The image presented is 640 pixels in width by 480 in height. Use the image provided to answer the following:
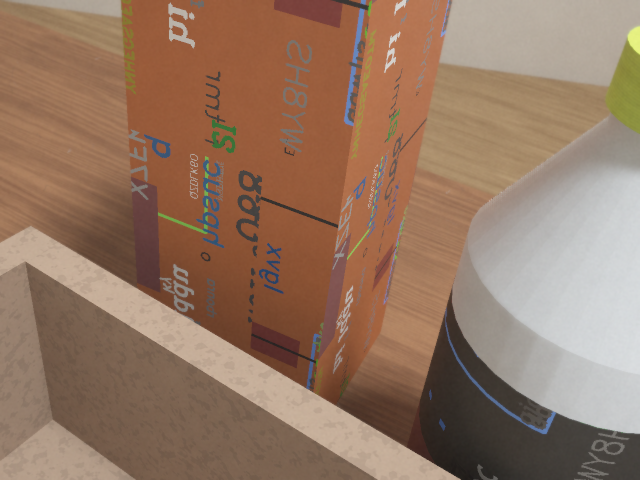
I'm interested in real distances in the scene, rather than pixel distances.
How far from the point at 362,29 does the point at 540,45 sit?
7.852 feet

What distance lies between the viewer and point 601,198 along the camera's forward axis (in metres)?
0.15

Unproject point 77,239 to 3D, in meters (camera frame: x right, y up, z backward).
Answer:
(-0.112, 0.000, -0.345)

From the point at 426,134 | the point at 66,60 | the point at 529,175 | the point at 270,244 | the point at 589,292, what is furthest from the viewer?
the point at 426,134

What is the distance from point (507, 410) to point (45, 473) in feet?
0.52

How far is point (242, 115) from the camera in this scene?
7.69 inches

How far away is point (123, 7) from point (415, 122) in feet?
0.32

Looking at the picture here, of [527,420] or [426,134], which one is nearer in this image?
[527,420]

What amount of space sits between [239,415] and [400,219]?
109mm

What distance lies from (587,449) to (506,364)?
25 mm

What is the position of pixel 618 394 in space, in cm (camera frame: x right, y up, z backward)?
(6.0, -3.1, -15.0)

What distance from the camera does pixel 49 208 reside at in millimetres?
361

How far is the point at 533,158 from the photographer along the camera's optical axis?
2.02 m

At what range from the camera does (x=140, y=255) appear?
244mm

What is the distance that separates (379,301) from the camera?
0.29 metres

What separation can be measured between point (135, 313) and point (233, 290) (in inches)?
1.42

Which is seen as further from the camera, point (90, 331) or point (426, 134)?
point (426, 134)

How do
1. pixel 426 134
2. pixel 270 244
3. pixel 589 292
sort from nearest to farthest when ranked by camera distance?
pixel 589 292 < pixel 270 244 < pixel 426 134

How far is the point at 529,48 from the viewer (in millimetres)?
2396

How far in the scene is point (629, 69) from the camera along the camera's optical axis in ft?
0.46

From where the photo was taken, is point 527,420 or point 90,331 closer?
point 527,420

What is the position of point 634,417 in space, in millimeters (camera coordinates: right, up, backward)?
(64, -36, -153)

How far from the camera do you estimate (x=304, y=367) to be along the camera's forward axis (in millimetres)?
237
